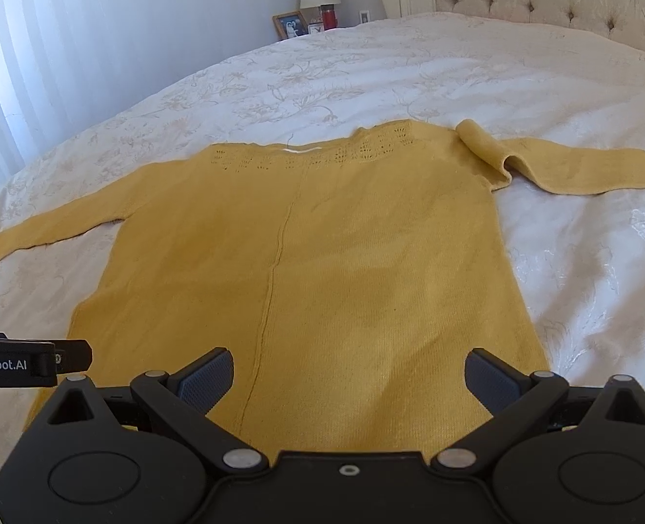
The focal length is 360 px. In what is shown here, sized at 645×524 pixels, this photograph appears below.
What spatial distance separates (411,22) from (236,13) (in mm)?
901

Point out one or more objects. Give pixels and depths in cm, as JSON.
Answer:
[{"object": "tufted headboard", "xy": [591, 1], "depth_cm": 69.9}]

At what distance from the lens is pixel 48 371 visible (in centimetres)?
11.0

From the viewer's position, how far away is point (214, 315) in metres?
0.26

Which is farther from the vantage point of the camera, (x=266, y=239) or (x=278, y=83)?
(x=278, y=83)

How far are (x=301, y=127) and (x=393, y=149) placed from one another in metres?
0.16

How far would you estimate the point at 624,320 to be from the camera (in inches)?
7.36

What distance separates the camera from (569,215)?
28.2 cm

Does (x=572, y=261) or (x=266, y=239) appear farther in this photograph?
(x=266, y=239)

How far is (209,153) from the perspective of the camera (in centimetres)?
47.5

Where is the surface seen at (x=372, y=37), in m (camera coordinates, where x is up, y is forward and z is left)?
(0.629, 0.872, -0.128)

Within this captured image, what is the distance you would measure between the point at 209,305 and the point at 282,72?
61.4 centimetres

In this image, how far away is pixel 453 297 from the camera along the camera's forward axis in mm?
228

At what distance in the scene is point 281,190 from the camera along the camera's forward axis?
370mm

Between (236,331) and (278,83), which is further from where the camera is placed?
(278,83)

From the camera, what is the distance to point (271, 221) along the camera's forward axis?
33.0 centimetres

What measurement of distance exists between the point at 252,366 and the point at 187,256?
139 millimetres

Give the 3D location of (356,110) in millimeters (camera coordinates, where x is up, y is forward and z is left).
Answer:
(220, 498, -46)
